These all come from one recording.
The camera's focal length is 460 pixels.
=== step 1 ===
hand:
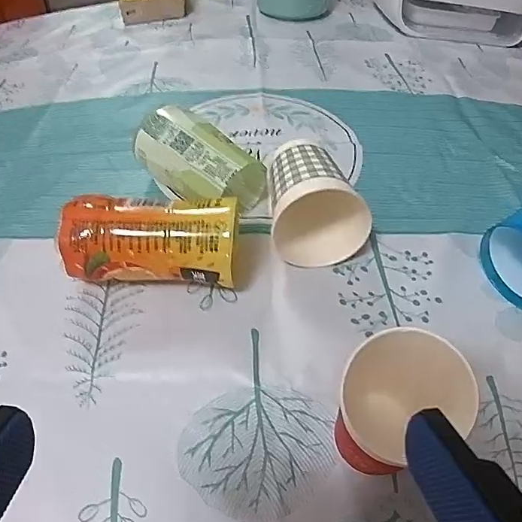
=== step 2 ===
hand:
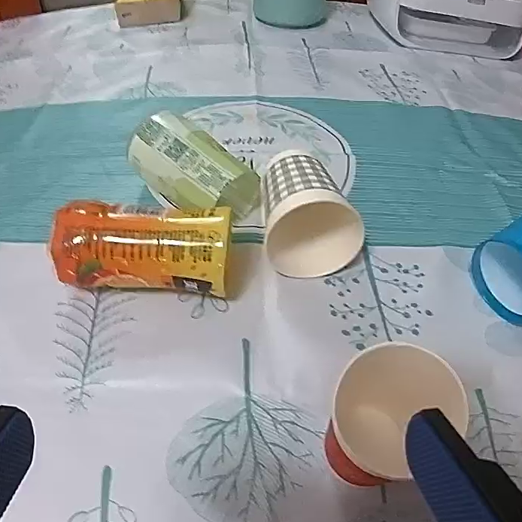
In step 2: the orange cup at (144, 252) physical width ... 0.052 metres
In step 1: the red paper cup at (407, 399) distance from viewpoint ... 0.260 metres
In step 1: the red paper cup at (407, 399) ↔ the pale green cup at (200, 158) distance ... 0.230 metres
